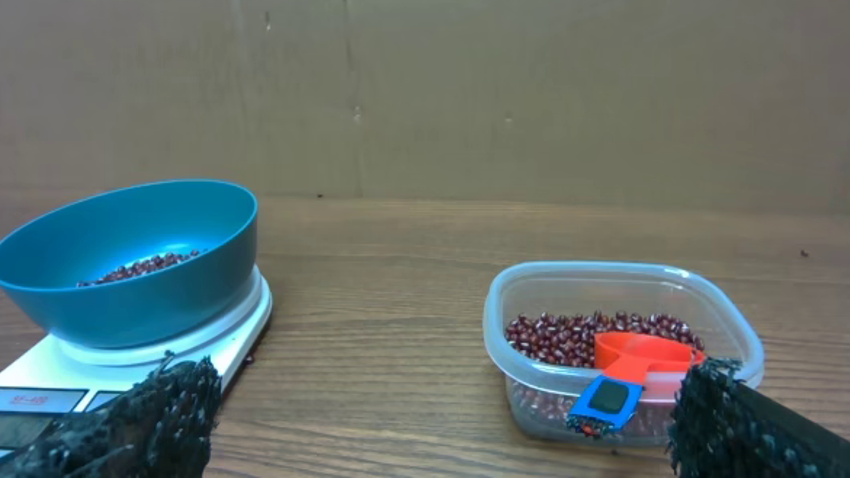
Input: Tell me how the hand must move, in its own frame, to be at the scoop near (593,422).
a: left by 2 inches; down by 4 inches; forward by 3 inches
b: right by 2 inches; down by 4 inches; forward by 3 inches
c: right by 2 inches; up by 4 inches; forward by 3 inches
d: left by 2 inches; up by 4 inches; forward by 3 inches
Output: b
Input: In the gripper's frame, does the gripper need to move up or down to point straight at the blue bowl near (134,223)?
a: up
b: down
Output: b
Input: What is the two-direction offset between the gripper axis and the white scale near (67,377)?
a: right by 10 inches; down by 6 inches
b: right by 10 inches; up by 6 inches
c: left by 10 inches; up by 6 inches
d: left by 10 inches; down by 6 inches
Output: d
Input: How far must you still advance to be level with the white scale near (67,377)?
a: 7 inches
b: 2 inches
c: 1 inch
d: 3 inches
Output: a
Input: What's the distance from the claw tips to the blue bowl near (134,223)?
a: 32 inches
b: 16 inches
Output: b
